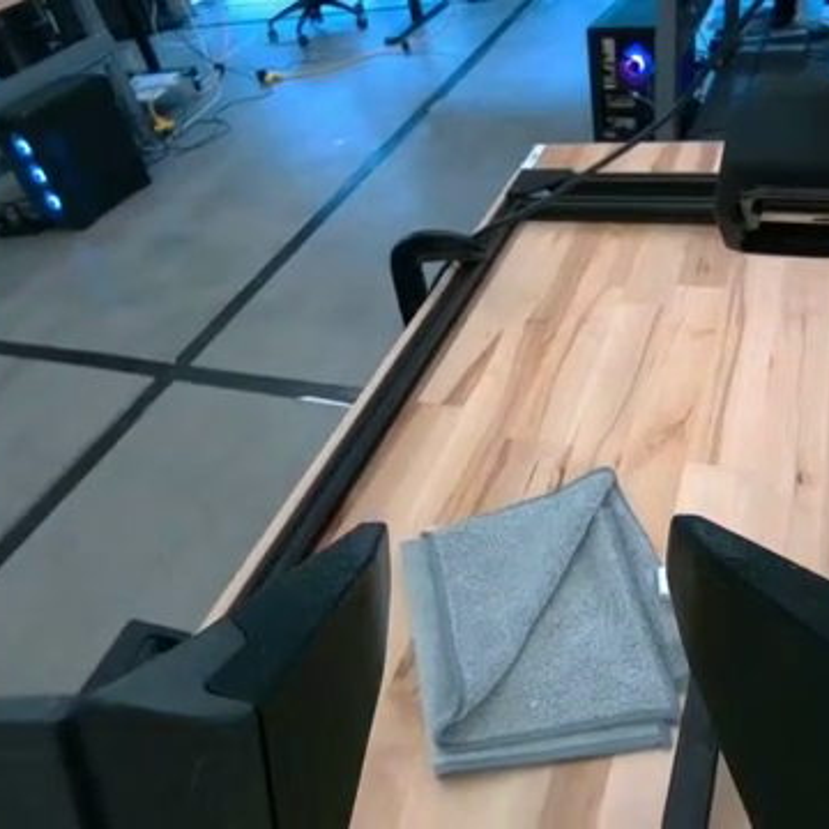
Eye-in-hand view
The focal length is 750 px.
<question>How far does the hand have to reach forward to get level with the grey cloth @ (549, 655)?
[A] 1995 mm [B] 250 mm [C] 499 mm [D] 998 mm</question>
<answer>B</answer>
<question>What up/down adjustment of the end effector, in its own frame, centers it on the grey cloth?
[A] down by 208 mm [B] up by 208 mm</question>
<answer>A</answer>
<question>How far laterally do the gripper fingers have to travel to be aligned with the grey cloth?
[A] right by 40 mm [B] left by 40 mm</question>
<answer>A</answer>
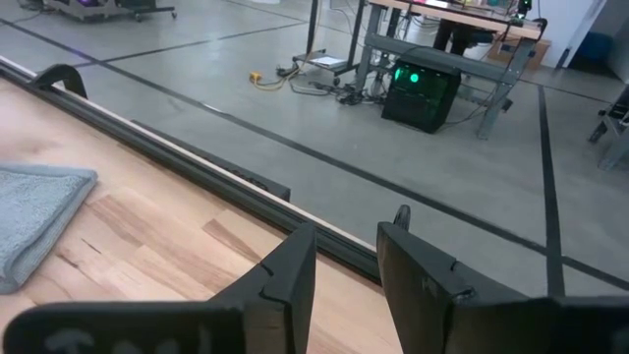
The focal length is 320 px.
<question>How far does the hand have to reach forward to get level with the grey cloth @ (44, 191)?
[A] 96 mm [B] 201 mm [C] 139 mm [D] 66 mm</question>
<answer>B</answer>
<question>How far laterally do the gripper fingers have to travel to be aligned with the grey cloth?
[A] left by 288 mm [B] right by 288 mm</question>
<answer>A</answer>
